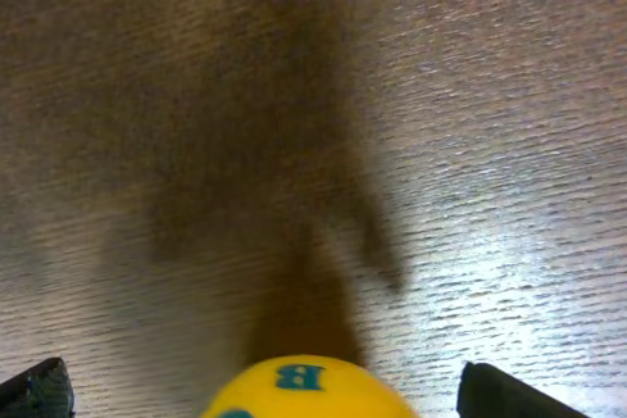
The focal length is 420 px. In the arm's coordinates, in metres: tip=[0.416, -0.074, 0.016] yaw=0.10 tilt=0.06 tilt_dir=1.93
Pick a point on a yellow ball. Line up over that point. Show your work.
Yellow ball: at (307, 409)
Spot straight below the gripper: (272, 320)
Error right in the picture ~ 0.008 m
Error up in the picture ~ 0.009 m, after correcting for the viewing angle (in raw pixels, the point is below the landing spot)
Picture right, in the arm's axes = (cos(yaw), sin(yaw)) = (cos(0.10), sin(0.10)) = (0.995, 0.100)
Picture up, in the arm's axes = (-sin(yaw), cos(yaw)) = (-0.100, 0.995)
Move = error right * picture right + error up * picture up = 0.008 * (0.995, 0.100) + 0.009 * (-0.100, 0.995) = (0.007, 0.010) m
Goal = tip + move = (0.416, -0.074) + (0.007, 0.010) = (0.423, -0.064) m
Distance to move = sqrt(0.007**2 + 0.010**2) = 0.012 m
Already lined up (within 0.02 m)? 0.012 < 0.02, so yes
